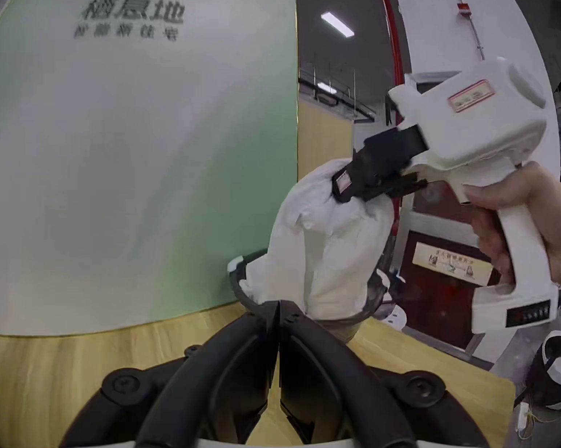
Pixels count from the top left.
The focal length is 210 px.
Operator: Say which is nearer to the lens: the spot at column 174, row 106 or the spot at column 294, row 159.
Robot: spot at column 174, row 106
Operator: which of the spot at column 310, row 151 and the spot at column 216, row 318 does the camera see from farther away
Robot: spot at column 310, row 151
Operator: what depth is the spot at column 403, row 311 at
I need it in cm. Round it. Number only.
Robot: 94
Operator: Need depth of the spot at column 201, row 134 from the camera. I need it in cm. Round it. Number only.
Robot: 46
Operator: what is distance of the spot at column 138, row 251 to the camera
I need it in cm. Round it. Number only.
Robot: 41
Operator: The spot at column 216, row 318 and the spot at column 403, row 311: distance? I need it in cm. Round it. Number only.
Robot: 98
Operator: Q: distance between the spot at column 174, row 106 and the spot at column 138, row 251? I need it in cm. Round it. Number only.
Robot: 36
